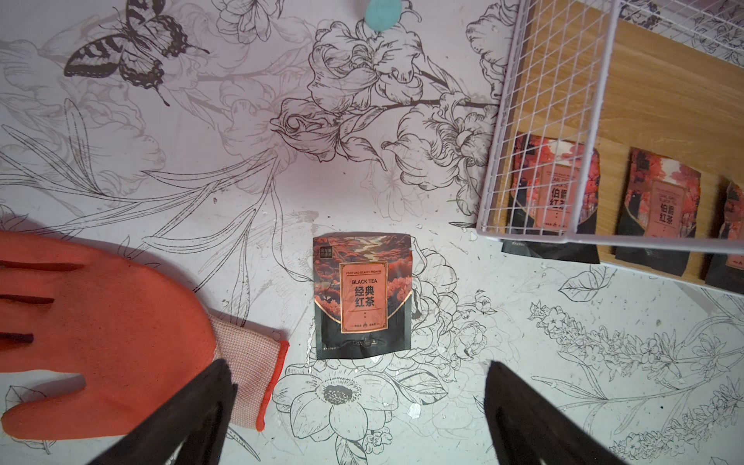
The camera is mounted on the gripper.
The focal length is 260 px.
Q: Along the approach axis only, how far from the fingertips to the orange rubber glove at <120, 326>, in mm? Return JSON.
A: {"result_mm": 64}
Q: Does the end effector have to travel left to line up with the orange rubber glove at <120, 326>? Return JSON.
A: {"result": true}
